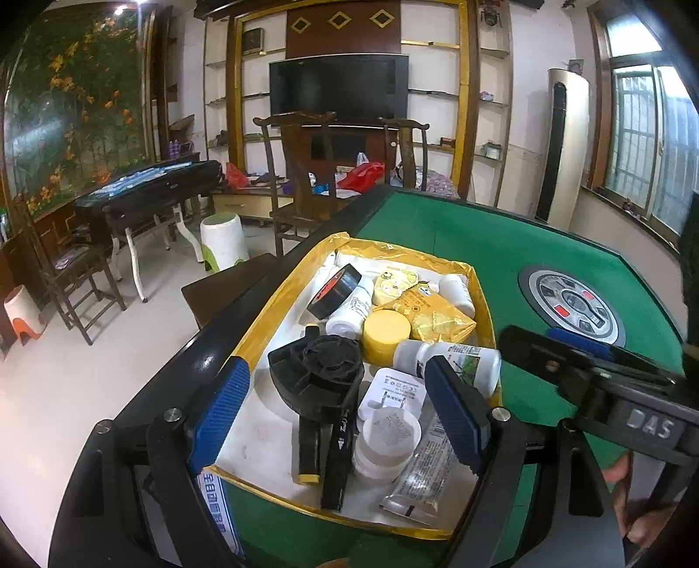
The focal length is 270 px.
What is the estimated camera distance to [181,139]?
236.4 cm

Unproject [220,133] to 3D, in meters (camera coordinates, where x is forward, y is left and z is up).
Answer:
(2.244, 1.174, 1.574)

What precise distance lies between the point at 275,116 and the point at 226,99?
1813mm

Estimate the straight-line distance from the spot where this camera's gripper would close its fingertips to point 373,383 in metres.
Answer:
0.053

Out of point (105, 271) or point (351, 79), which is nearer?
point (105, 271)

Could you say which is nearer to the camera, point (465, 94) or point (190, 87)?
point (465, 94)

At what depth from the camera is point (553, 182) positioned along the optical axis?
1285mm

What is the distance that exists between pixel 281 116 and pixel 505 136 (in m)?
1.654

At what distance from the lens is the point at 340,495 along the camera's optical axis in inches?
4.51

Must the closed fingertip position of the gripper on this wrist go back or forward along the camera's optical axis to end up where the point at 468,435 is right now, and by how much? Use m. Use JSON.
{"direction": "back", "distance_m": 0.065}

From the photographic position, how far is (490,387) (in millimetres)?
136

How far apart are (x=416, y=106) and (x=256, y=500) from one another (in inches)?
90.96

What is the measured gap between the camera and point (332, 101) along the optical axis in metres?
1.792

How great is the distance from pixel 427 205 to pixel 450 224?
5.06 inches

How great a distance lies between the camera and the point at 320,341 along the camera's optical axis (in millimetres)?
179

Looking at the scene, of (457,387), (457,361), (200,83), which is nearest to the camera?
(457,387)

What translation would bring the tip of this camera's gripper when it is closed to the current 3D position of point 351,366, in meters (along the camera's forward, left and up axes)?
(0.033, -0.010, -0.014)

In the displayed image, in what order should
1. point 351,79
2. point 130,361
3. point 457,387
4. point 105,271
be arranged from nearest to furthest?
point 457,387, point 130,361, point 105,271, point 351,79

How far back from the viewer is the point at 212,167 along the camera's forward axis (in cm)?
144.3

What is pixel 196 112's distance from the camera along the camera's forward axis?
2208mm

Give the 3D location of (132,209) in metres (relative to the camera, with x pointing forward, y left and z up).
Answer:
(1.028, 1.024, 0.394)

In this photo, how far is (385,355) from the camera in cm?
19.6

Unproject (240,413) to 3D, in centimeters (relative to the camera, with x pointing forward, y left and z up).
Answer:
(16.2, 6.5, -8.6)

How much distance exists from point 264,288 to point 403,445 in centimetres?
23.5

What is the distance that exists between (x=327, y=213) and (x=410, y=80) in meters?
1.455

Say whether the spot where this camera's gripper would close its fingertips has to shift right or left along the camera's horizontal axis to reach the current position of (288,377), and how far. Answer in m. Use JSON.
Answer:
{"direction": "left", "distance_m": 0.028}

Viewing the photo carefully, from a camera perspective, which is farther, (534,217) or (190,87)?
(190,87)
